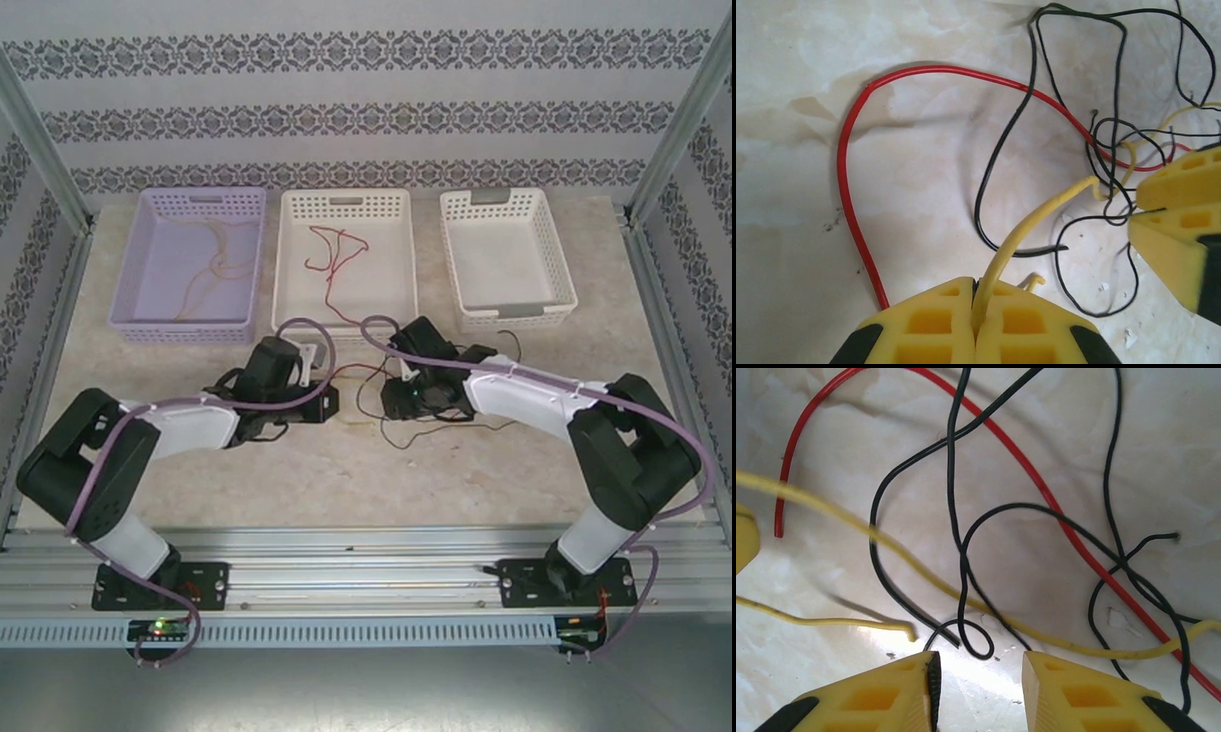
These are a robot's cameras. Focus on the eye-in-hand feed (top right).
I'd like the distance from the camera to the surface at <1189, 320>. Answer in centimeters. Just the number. 24.3
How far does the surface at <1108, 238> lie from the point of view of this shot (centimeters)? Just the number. 19.7
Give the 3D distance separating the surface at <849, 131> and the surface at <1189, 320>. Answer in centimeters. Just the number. 29.1
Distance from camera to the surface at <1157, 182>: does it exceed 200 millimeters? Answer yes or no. no
